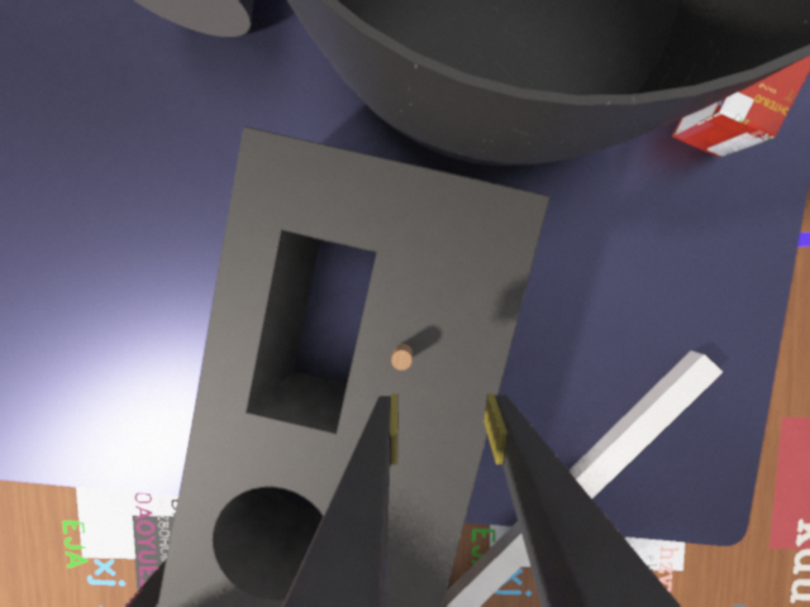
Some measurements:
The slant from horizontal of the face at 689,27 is 74°.
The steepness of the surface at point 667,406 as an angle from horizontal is 0°.
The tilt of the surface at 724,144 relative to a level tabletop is 90°.
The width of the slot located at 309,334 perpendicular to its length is 3.5 cm.
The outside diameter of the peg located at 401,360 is 0.7 cm.
